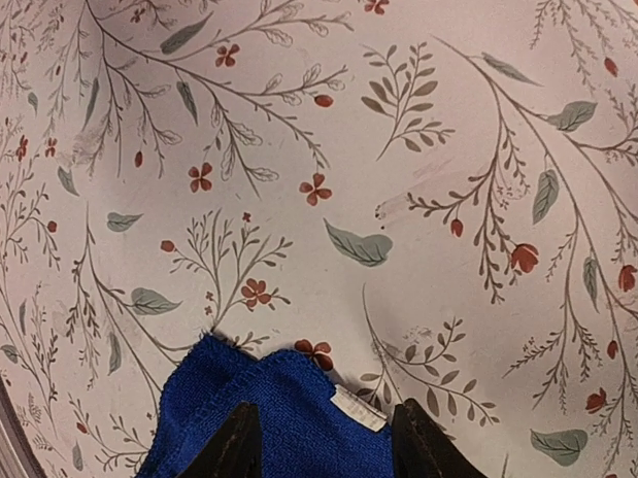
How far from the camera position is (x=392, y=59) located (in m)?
0.134

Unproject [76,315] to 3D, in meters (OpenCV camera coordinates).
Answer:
(-0.143, 0.046, 0.171)

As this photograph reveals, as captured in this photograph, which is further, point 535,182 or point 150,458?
point 150,458

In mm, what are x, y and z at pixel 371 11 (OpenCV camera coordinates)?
(24, -104, 137)

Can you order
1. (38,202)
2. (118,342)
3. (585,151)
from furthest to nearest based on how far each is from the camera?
(38,202) → (118,342) → (585,151)

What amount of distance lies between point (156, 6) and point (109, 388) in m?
0.229

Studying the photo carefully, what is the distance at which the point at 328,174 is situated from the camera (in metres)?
0.139

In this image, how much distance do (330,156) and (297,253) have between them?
4.2 cm

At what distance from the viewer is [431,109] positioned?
13.0 centimetres

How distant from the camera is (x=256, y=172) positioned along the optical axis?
0.479 feet

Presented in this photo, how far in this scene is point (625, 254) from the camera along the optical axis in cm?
10.9

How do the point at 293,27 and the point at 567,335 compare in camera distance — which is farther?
the point at 293,27

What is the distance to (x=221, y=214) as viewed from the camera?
0.149 m

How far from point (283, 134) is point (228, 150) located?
0.087 ft

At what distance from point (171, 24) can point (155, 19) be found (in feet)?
0.056

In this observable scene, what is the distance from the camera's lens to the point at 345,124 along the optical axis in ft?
0.453

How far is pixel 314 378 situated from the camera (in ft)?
0.436

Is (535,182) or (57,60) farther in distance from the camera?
(57,60)

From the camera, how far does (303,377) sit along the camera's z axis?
13.3 cm

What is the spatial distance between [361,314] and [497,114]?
9.8cm

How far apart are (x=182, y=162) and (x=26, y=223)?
146 millimetres

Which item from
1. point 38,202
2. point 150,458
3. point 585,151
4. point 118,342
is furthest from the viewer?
point 38,202

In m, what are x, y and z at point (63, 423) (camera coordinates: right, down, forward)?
(-0.178, 0.129, 0.176)
